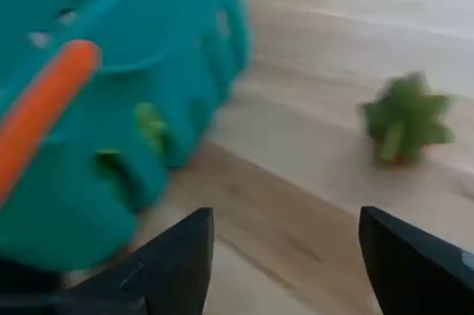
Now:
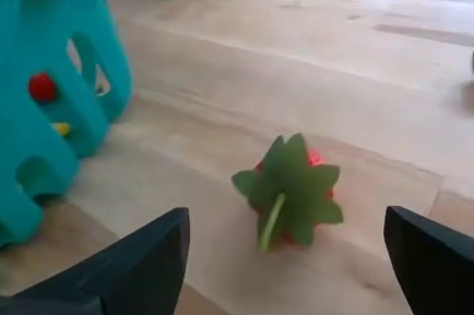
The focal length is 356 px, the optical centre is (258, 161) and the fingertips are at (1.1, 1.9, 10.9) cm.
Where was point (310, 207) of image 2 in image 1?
[421, 131]
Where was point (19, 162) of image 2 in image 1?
[189, 100]
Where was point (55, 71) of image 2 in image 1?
[212, 31]
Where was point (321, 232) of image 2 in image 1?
[426, 158]
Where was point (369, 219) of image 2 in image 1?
[470, 147]
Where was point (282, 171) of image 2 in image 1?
[398, 103]
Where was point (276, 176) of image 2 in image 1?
[393, 107]
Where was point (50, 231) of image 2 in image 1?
[197, 161]
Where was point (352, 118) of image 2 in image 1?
[449, 71]
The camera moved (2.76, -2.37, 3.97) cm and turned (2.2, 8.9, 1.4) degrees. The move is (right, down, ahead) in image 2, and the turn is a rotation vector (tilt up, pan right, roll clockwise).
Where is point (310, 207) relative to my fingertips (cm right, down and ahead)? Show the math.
Match in image 1: (421, 131)
Lens distortion: small
Corrected for the turn = (421, 131) rotated by (-2.2, -8.9, -1.4) degrees = (357, 143)
Parallax in y = 143 − 207 = -64 px
Pixels from centre = 143 − 161 = -18 px
Depth = (focal length × move down − pixels from centre × move ahead) ÷ parallax = (356 × (-2.37) − (-18) × 3.97) ÷ (-64) = (-843.72 − (-71.46)) ÷ (-64) = -772.26 ÷ (-64) = 12.1 cm
Right of the camera = (x − centre x) × depth ÷ focal length = (310 − 258) × 12.1 ÷ 356 = 1.8 cm
Down from the camera = (y − centre y) × depth ÷ focal length = (207 − 161) × 12.1 ÷ 356 = 1.6 cm
Offset = (right, down, depth) − fingertips = (1.8, 1.6, 12.1) − (1.1, 1.9, 10.9) = (0.7, -0.3, 1.2) cm
Would closing now pinch that exact spot? maybe
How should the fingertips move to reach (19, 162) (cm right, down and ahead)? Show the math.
Match in image 1: (189, 100)
Lens distortion: small
Corrected for the turn = (189, 100) rotated by (-2.2, -8.9, -1.4) degrees = (129, 114)
Parallax in x = 129 − 19 = 110 px
Pixels from centre = 129 − 258 = -129 px
Depth = (focal length × move right − pixels from centre × move ahead) ÷ parallax = (356 × 2.76 − (-129) × 3.97) ÷ 110 = (982.56 − (-512.13)) ÷ 110 = 1494.69 ÷ 110 = 13.6 cm
Right of the camera ≈ -9.3 cm
Down from the camera ≈ 0.1 cm
Offset = (right, down, depth) − fingertips = (-9.3, 0.1, 13.6) − (1.1, 1.9, 10.9) = (-10.4, -1.8, 2.7) cm
Would closing now pinch that exact spot? no
